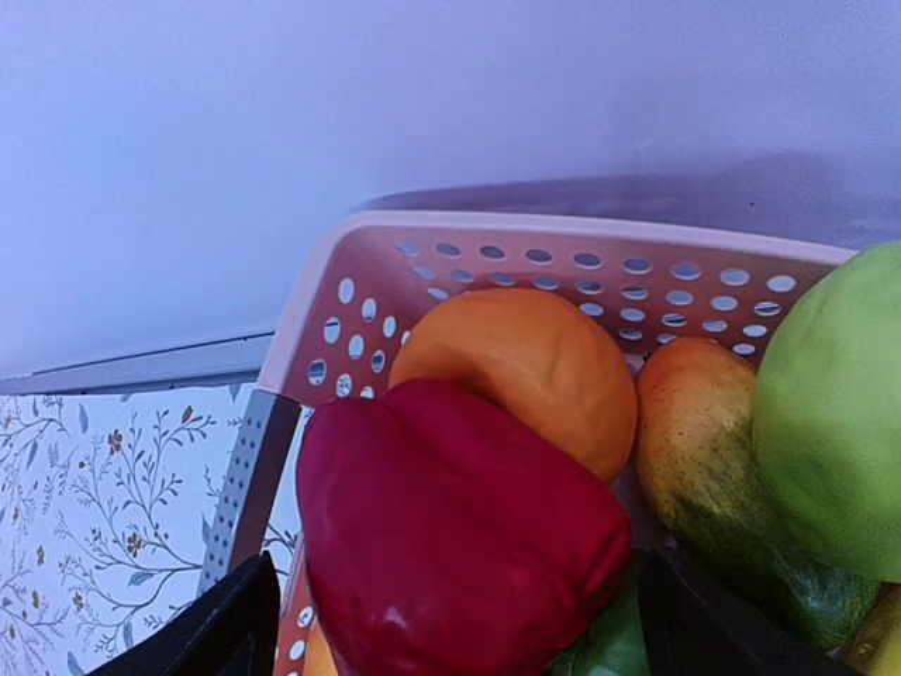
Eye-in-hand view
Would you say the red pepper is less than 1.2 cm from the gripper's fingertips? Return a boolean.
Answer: false
